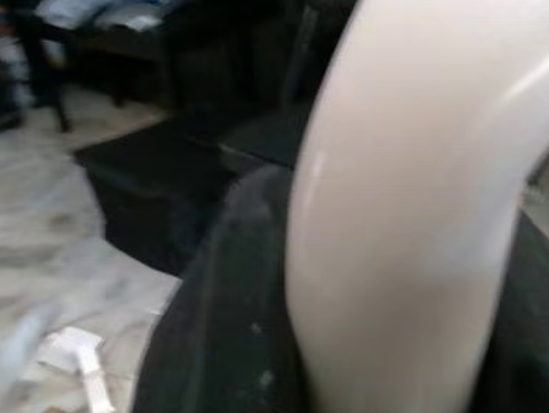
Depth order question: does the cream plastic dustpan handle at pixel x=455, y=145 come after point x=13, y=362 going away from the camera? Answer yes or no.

No

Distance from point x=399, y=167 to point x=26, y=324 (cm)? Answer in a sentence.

The segment joining point x=26, y=324 and point x=399, y=167 has a length of 127 cm.

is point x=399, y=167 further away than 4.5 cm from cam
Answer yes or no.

Yes

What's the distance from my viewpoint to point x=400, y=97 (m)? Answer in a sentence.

In camera coordinates, point x=400, y=97 has a depth of 0.06 m.

